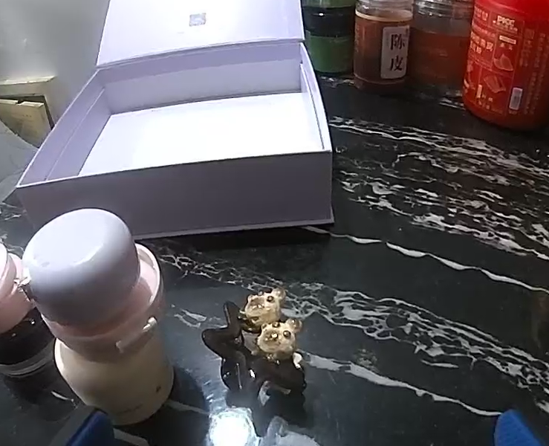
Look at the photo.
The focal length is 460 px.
**Given the point at (239, 160) and the point at (128, 444), return the one farther from the camera. Tell me briefly.**
The farther one is the point at (239, 160).

**Given the point at (460, 62) and the point at (118, 374), return the one farther from the camera. Tell me briefly.**
The farther one is the point at (460, 62).

**Given the point at (93, 247) and the point at (339, 125), return the one farther from the camera. Tell me briefly.**
The farther one is the point at (339, 125).

